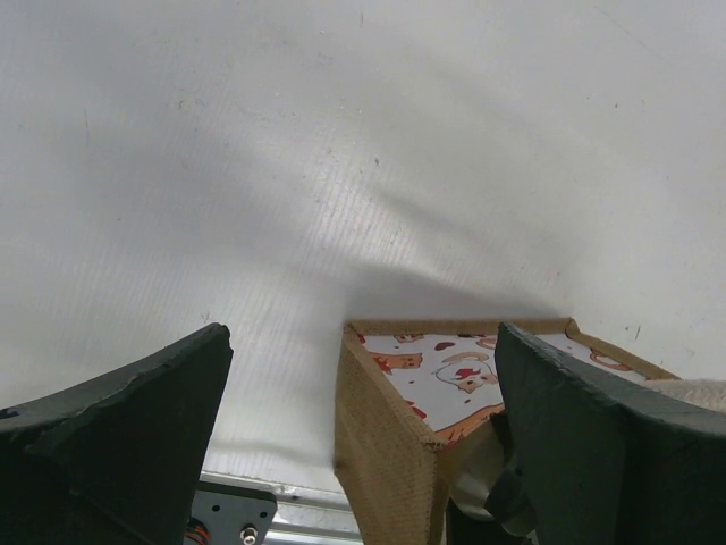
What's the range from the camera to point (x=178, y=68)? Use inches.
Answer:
10.5
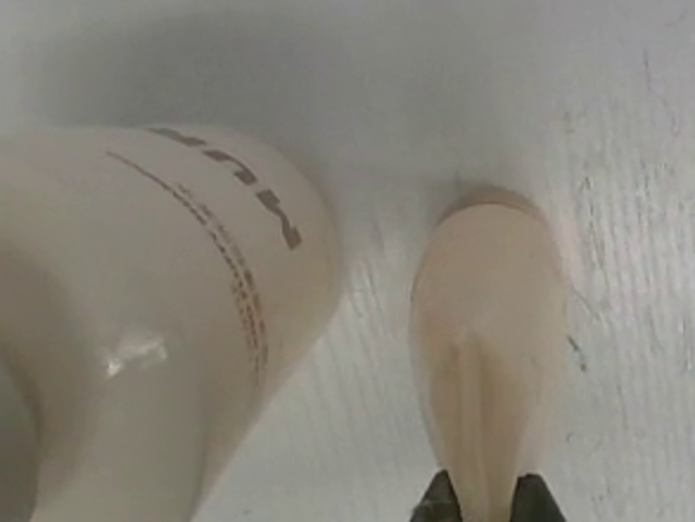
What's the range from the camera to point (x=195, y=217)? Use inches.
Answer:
5.9
